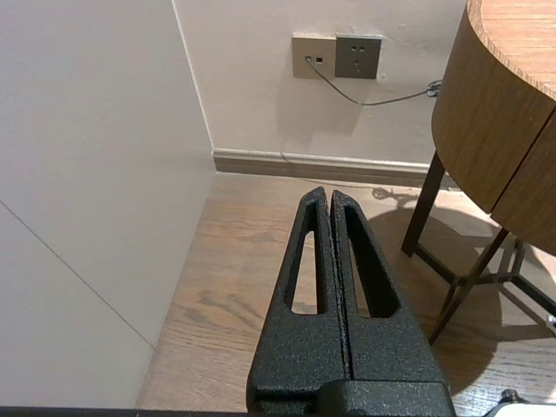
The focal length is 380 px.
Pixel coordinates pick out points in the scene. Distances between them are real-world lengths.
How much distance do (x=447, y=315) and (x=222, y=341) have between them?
49.3 cm

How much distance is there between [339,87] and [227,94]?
0.281m

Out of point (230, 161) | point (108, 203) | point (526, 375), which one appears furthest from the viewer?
point (230, 161)

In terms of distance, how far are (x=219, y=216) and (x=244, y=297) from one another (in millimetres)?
268

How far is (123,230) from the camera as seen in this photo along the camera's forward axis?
67.6cm

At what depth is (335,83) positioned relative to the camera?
34.85 inches

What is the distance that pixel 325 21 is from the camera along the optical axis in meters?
0.779

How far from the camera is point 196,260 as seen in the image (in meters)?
0.990

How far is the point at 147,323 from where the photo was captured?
81.3 centimetres

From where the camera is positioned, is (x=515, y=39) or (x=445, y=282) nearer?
(x=515, y=39)

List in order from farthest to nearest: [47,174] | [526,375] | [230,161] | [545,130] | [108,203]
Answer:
[230,161]
[526,375]
[108,203]
[47,174]
[545,130]

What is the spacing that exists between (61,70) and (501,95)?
0.505 m

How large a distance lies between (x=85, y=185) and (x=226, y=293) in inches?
18.35

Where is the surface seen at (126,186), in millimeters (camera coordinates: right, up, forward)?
(-261, 38, 667)

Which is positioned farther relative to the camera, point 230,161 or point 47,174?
point 230,161

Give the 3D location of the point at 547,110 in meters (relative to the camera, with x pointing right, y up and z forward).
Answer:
(0.228, 0.084, 0.310)

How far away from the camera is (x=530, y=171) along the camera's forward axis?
13.86 inches

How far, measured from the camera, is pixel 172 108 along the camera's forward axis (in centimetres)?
81.2

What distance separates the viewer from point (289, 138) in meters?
1.046

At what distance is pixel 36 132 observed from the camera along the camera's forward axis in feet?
1.498

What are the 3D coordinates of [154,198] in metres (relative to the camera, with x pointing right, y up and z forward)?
(-0.250, 0.020, 0.779)

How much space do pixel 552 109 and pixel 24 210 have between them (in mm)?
549
